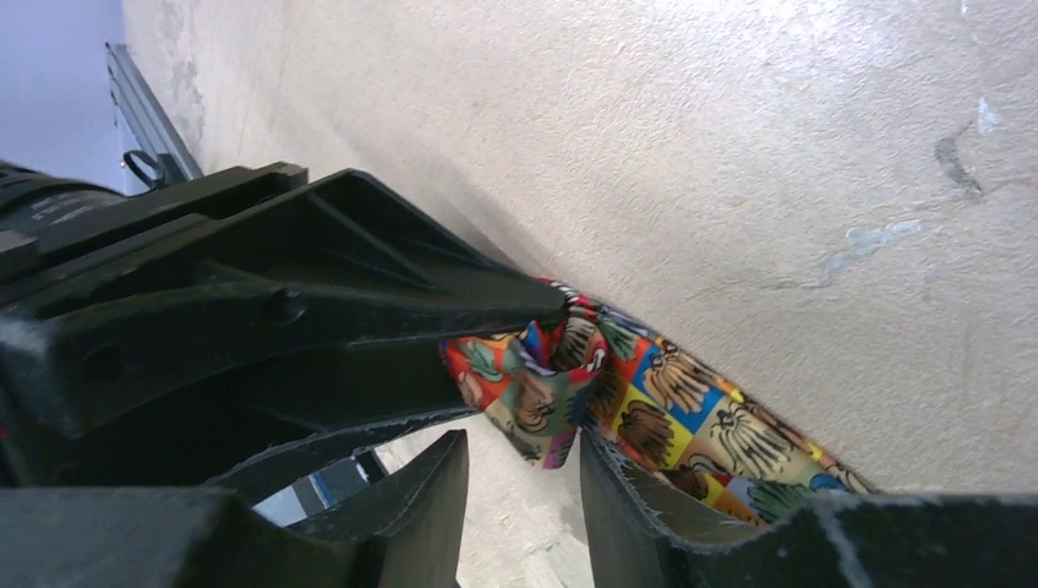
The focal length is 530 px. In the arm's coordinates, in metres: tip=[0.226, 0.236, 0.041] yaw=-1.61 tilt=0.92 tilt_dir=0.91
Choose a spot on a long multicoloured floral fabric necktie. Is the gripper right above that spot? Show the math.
Long multicoloured floral fabric necktie: pixel (596, 374)
Spot straight below the gripper: (581, 403)
Gap right in the picture ≈ 0.011 m
Gap up in the picture ≈ 0.015 m
Picture right, in the arm's axes = (cos(yaw), sin(yaw)) = (cos(-1.61), sin(-1.61)) = (-0.039, -0.999)
Picture up, in the arm's axes = (-sin(yaw), cos(yaw)) = (0.999, -0.039)
Move = gap right · picture right + gap up · picture up = 0.011 · (-0.039, -0.999) + 0.015 · (0.999, -0.039) = (0.015, -0.012) m
Target = tip + move = (0.226, 0.236) + (0.015, -0.012) = (0.241, 0.224) m
Distance to move = √(0.015² + (-0.012)²) = 0.019 m
Lined up (within 0.02 m)? 0.019 < 0.02, so yes
